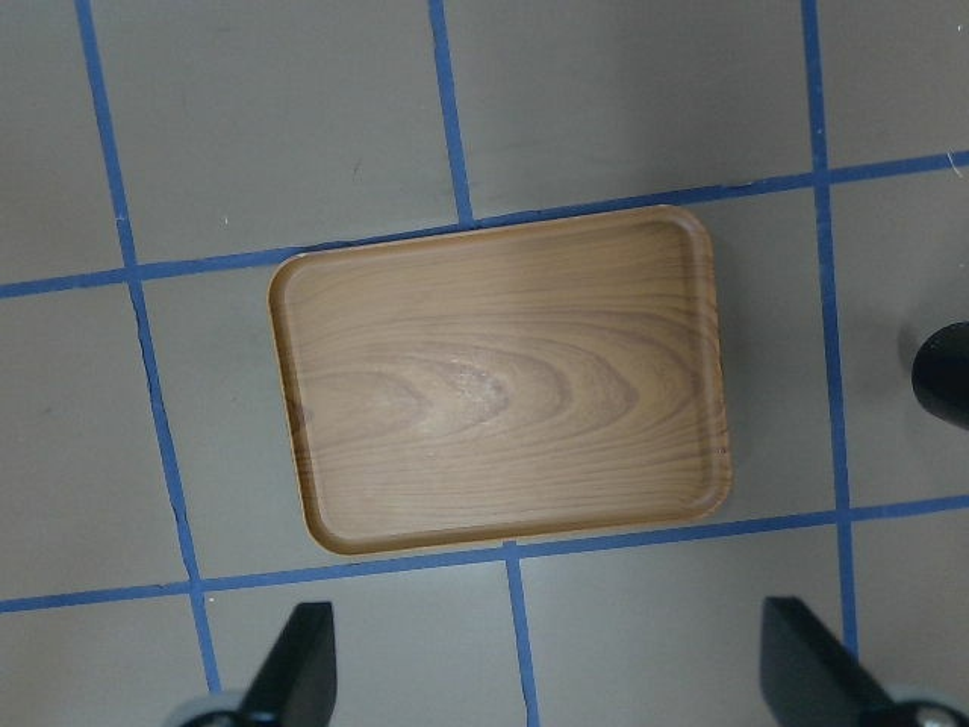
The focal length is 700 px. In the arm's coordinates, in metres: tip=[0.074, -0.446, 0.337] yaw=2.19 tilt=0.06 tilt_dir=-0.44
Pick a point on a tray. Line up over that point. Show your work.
Tray: at (506, 382)
Where the gripper would land: (530, 381)
Gap right in the image ~ -0.017 m
Gap up in the image ~ 0.000 m
Image right, in the arm's axes = (cos(yaw), sin(yaw)) = (cos(2.19), sin(2.19)) = (-0.580, 0.814)
Image up, in the arm's axes = (-sin(yaw), cos(yaw)) = (-0.814, -0.580)
Move = gap right * image right + gap up * image up = -0.017 * (-0.580, 0.814) + 0.000 * (-0.814, -0.580) = (0.010, -0.014) m
Goal = tip + move = (0.074, -0.446) + (0.010, -0.014) = (0.084, -0.460) m
Distance to move = sqrt(0.010**2 + (-0.014)**2) = 0.017 m
Lined up before the move (within 0.02 m)? 0.017 < 0.02, so yes
